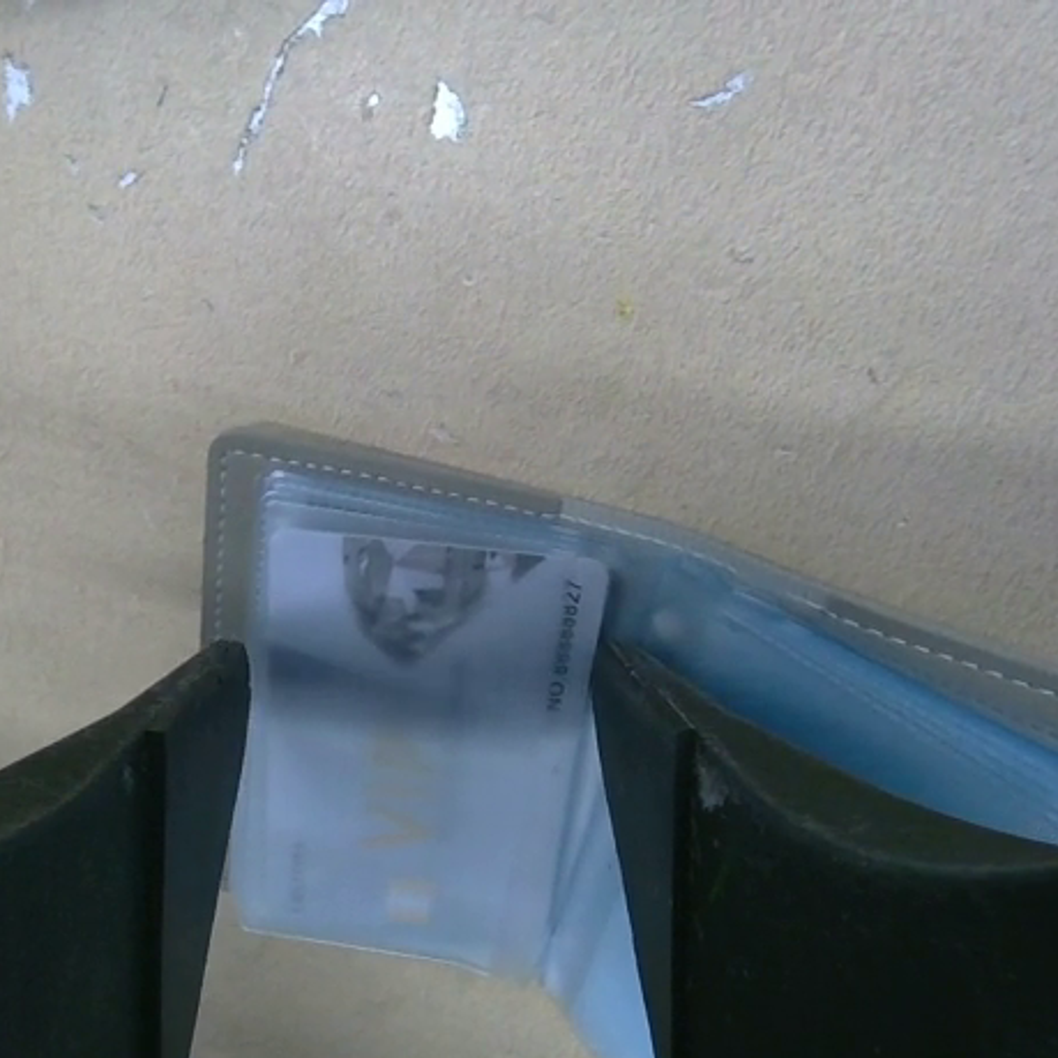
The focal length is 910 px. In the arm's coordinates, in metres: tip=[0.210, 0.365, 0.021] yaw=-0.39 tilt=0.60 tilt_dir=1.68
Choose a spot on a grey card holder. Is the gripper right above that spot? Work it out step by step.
Grey card holder: at (236, 531)
Going straight down, the gripper lands at: (422, 659)
Error right in the picture ≈ -0.037 m
Error up in the picture ≈ 0.016 m
Picture right, in the arm's axes = (cos(yaw), sin(yaw)) = (cos(-0.39), sin(-0.39)) = (0.925, -0.380)
Picture up, in the arm's axes = (-sin(yaw), cos(yaw)) = (0.380, 0.925)
Move = error right × picture right + error up × picture up = -0.037 × (0.925, -0.380) + 0.016 × (0.380, 0.925) = (-0.028, 0.029) m
Goal = tip + move = (0.210, 0.365) + (-0.028, 0.029) = (0.182, 0.394) m
Length of the move = √((-0.028)² + 0.029²) = 0.040 m
Lined up (within 0.02 m)? 0.040 ≥ 0.02, so no
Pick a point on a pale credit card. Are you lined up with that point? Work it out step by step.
Pale credit card: at (413, 787)
Going straight down, the gripper lands at: (422, 659)
Error right in the picture ≈ -0.002 m
Error up in the picture ≈ -0.026 m
Picture right, in the arm's axes = (cos(yaw), sin(yaw)) = (cos(-0.39), sin(-0.39)) = (0.925, -0.380)
Picture up, in the arm's axes = (-sin(yaw), cos(yaw)) = (0.380, 0.925)
Move = error right × picture right + error up × picture up = -0.002 × (0.925, -0.380) + (-0.026) × (0.380, 0.925) = (-0.012, -0.023) m
Goal = tip + move = (0.210, 0.365) + (-0.012, -0.023) = (0.198, 0.342) m
Length of the move = √((-0.012)² + (-0.023)²) = 0.026 m
Lined up (within 0.02 m)? 0.026 ≥ 0.02, so no
